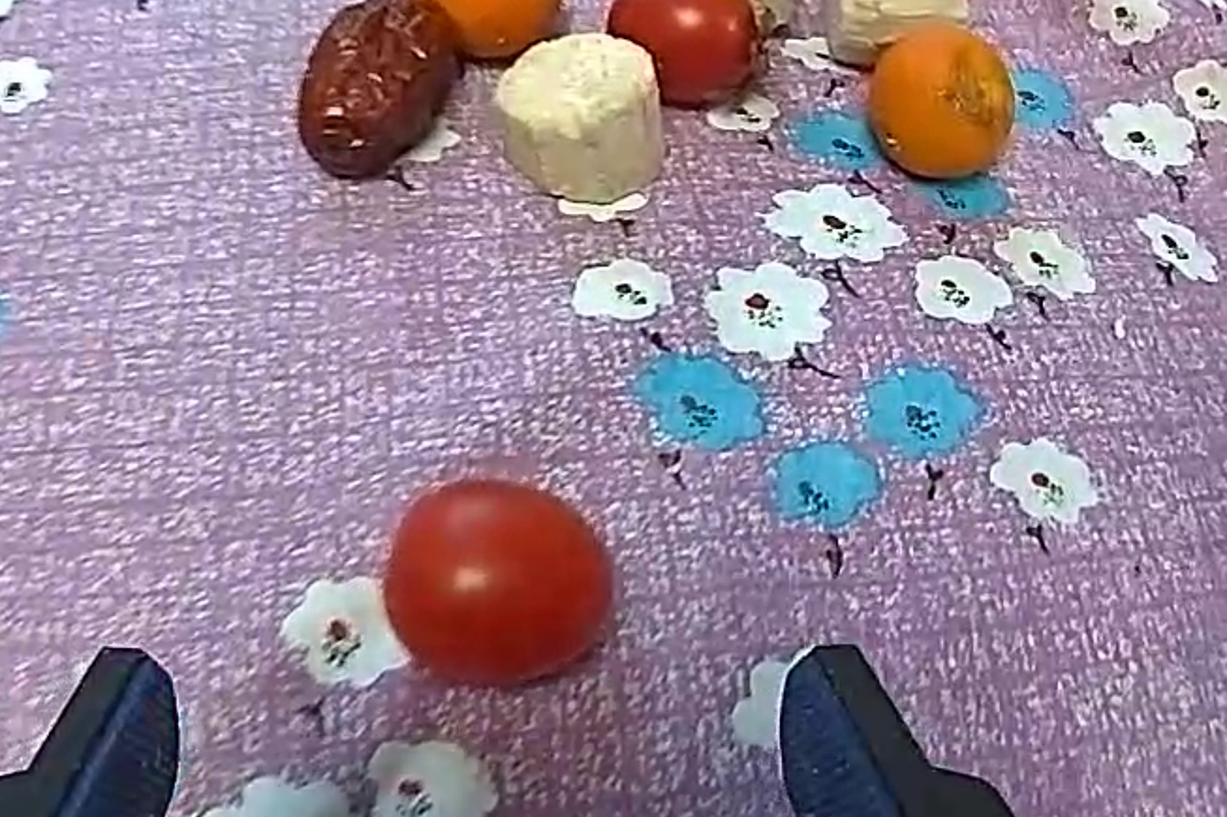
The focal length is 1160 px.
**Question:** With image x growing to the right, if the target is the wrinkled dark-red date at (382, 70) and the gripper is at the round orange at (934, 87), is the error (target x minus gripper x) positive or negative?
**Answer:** negative

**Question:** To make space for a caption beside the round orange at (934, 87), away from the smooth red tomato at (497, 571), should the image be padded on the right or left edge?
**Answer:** right

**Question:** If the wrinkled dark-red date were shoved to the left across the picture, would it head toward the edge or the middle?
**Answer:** the edge

